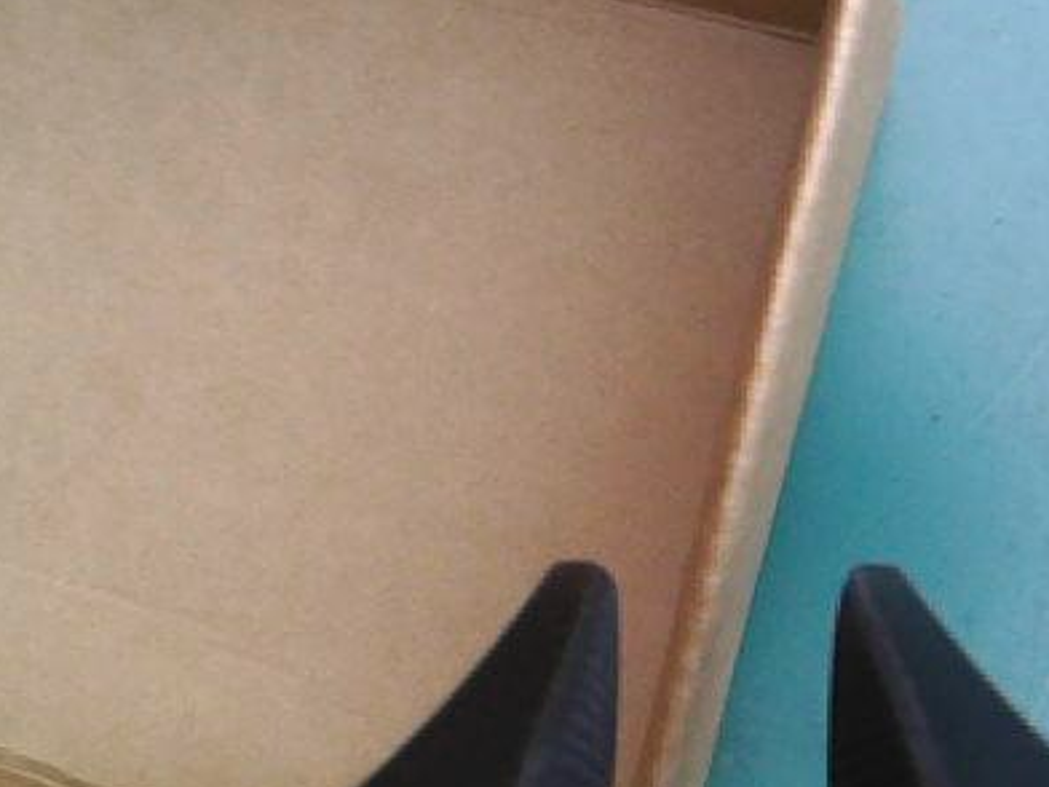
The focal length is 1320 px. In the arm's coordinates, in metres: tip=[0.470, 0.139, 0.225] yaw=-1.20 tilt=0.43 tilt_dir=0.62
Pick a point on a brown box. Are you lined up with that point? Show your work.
Brown box: at (365, 119)
Spot straight below the gripper: (789, 519)
Offset right in the image ~ -0.086 m
Offset up in the image ~ 0.077 m
Image right, in the arm's axes = (cos(yaw), sin(yaw)) = (cos(-1.20), sin(-1.20)) = (0.362, -0.932)
Image up, in the arm's axes = (-sin(yaw), cos(yaw)) = (0.932, 0.362)
Move = offset right * image right + offset up * image up = -0.086 * (0.362, -0.932) + 0.077 * (0.932, 0.362) = (0.041, 0.108) m
Goal = tip + move = (0.470, 0.139) + (0.041, 0.108) = (0.511, 0.247) m
Length of the move = sqrt(0.041**2 + 0.108**2) = 0.116 m
Lined up (within 0.02 m)? 0.116 >= 0.02, so no
